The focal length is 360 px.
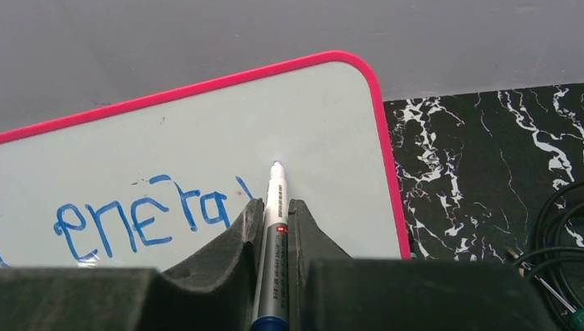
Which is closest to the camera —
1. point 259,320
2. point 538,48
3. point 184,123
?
point 259,320

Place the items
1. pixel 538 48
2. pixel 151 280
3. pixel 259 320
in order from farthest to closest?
pixel 538 48, pixel 259 320, pixel 151 280

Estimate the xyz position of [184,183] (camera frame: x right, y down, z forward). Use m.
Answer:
(-0.062, 0.010, 0.208)

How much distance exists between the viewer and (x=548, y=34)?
1.472 ft

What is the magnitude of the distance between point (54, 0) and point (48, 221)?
17.61 inches

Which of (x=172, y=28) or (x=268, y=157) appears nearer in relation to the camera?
(x=268, y=157)

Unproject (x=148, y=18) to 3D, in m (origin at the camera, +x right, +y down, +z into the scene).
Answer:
(-0.206, -0.211, 0.513)

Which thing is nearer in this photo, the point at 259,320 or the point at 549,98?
the point at 259,320

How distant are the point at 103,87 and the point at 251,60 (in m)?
0.28

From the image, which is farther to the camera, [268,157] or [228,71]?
[228,71]

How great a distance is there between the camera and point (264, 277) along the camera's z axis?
105 millimetres

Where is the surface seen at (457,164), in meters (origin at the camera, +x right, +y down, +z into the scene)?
(0.202, -0.002, 0.434)

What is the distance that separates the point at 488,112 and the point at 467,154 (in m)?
0.09

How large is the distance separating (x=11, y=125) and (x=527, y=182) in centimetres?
90.5

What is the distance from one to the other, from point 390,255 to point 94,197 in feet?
0.58

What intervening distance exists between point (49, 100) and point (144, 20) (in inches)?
11.49

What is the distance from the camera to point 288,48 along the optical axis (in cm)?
51.4

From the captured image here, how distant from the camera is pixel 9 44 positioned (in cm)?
58.1

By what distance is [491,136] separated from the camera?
0.45m

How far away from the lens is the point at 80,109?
0.67 metres

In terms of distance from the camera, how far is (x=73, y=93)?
640 mm

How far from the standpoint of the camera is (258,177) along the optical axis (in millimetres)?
206

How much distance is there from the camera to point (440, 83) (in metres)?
0.52
